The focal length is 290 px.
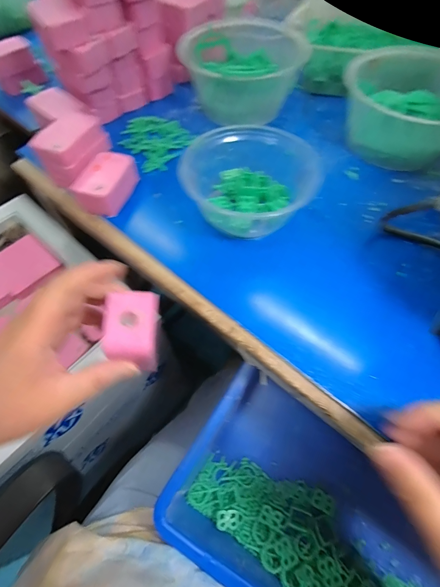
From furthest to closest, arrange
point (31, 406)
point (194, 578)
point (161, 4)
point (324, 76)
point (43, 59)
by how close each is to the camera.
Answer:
1. point (43, 59)
2. point (324, 76)
3. point (161, 4)
4. point (194, 578)
5. point (31, 406)

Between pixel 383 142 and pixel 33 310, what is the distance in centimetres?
41.3

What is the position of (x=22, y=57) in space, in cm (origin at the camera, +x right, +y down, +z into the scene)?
(-30.6, -36.5, 45.4)

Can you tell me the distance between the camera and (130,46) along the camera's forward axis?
383mm

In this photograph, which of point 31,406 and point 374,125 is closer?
point 31,406

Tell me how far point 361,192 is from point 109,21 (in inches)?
14.53

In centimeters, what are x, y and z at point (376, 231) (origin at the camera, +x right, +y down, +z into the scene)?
(17.6, -7.0, 33.0)

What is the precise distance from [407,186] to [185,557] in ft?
1.522

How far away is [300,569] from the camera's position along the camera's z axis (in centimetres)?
29.3

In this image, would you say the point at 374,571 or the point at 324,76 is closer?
the point at 374,571

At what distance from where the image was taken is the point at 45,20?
32.2 centimetres

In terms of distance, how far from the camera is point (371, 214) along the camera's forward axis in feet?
1.114

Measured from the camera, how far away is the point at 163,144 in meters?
0.392

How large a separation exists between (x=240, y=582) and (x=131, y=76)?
0.605 meters

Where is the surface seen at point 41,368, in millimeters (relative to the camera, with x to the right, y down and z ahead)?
(-110, 46, 180)

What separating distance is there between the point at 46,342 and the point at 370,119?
16.55 inches

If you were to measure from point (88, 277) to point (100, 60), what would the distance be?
33.4 cm

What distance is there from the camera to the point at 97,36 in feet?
1.165

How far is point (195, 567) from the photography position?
0.873 feet

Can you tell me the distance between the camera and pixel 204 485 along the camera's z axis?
0.346 meters

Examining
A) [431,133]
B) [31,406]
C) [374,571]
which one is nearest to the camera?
[31,406]

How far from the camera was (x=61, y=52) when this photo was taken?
0.337m

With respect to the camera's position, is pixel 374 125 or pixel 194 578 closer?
pixel 194 578
